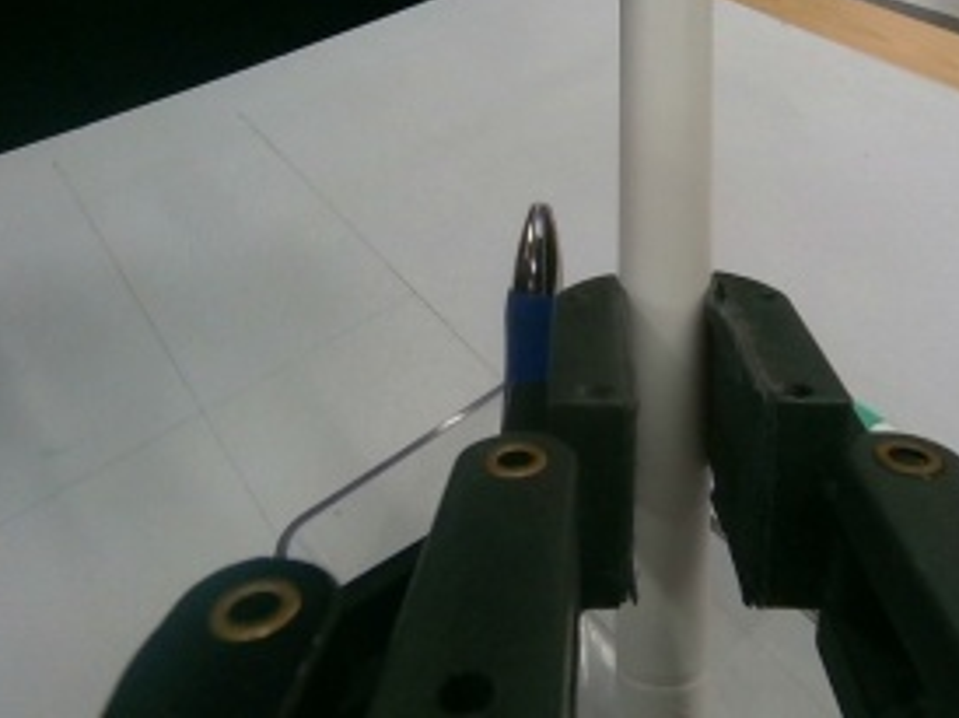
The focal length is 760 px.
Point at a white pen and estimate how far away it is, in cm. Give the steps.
Position in the image: (663, 176)
Endpoints: (628, 297), (701, 298)
Apparent size = √((701 − 628)² + (298 − 297)²) = 73 px
Physical size ≈ 1.0 cm
Depth = focal length × physical size / apparent size = 760 × 1.0 / 73 = 10.4 cm
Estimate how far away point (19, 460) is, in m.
0.27
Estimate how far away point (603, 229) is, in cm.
34.4
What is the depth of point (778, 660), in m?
0.21
